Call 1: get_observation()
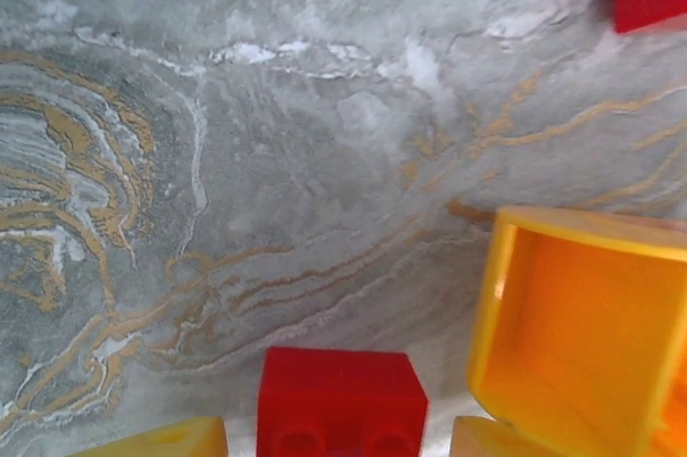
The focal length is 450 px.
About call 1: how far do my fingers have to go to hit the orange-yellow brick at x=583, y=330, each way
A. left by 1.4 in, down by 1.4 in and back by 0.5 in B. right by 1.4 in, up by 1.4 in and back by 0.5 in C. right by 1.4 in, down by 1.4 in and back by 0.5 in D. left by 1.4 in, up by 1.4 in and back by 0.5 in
B. right by 1.4 in, up by 1.4 in and back by 0.5 in
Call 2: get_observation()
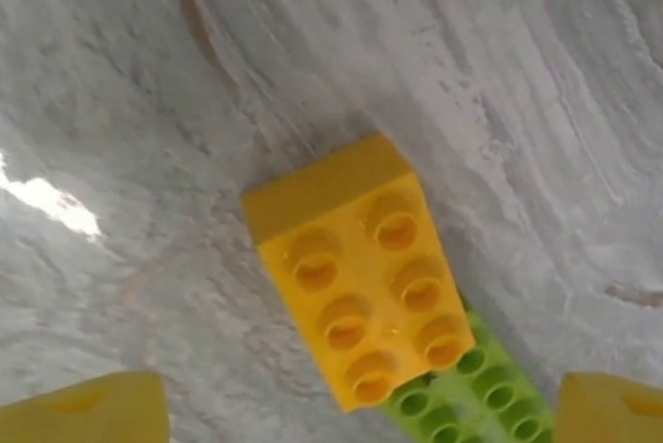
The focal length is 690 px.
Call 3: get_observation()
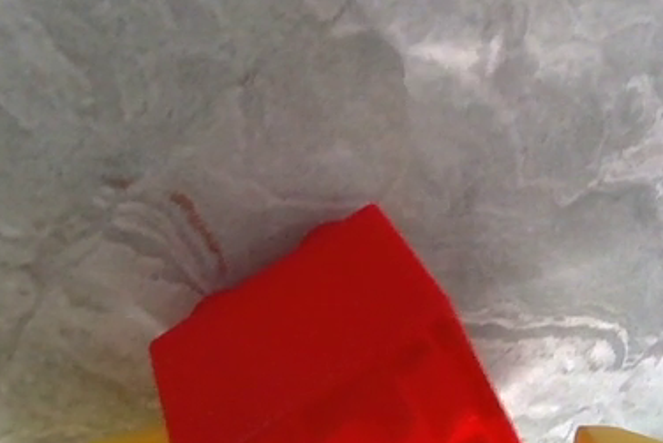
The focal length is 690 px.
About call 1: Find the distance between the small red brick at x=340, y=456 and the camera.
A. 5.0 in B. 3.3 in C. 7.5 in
B. 3.3 in
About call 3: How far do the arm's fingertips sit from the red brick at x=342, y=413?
0.8 in
